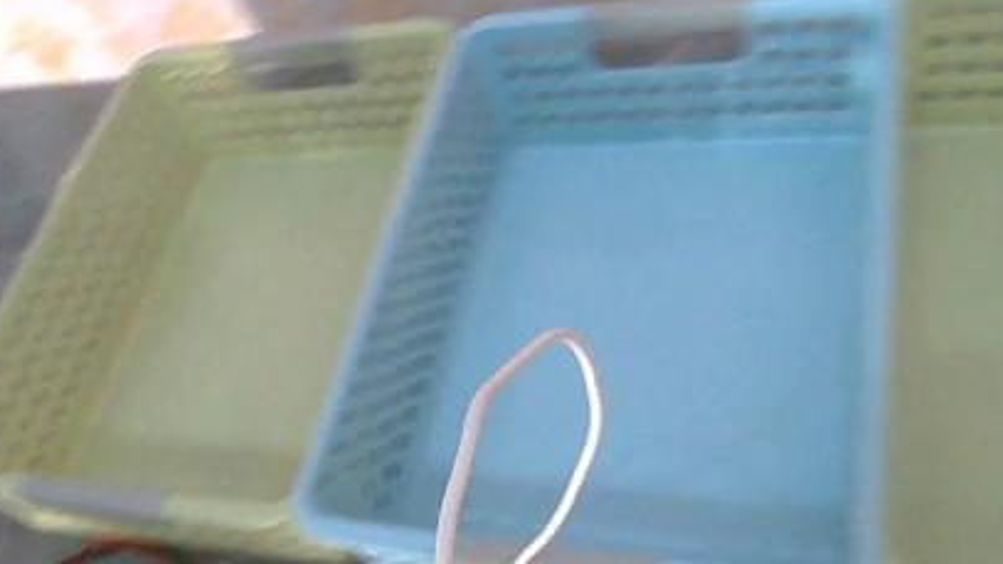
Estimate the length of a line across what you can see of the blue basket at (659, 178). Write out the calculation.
Real size ≈ 21.0 cm
Edge pixels: (379, 256), (885, 319)
Apparent size = √((885 - 379)² + (319 - 256)²) = 510 px
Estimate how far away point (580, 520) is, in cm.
42.5
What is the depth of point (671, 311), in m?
0.467
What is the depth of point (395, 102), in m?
0.556
